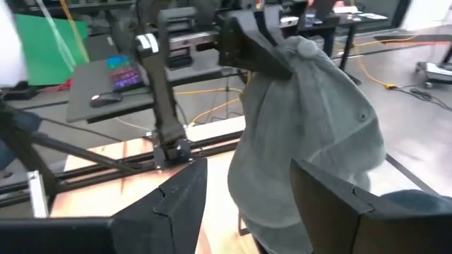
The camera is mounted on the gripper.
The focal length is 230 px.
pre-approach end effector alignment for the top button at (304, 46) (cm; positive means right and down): (5.4, -5.2)
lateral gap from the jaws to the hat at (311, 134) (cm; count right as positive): 6.3
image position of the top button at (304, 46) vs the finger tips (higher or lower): higher
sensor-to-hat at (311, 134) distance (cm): 20.9
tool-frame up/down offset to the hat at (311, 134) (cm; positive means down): 2.3
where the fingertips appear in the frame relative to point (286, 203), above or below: above
